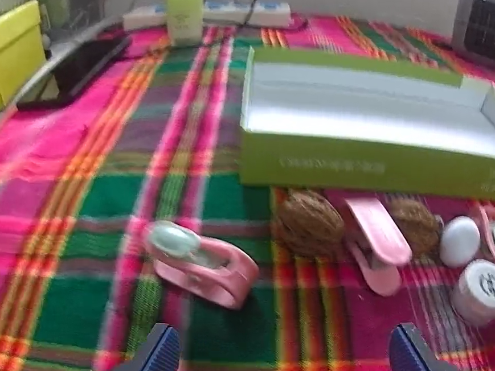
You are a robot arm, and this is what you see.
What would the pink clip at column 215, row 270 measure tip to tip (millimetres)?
49

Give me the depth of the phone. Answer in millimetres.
269

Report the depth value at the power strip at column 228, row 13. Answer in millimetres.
425

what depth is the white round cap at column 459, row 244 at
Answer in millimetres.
159

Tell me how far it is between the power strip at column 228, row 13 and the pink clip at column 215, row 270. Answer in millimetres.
444

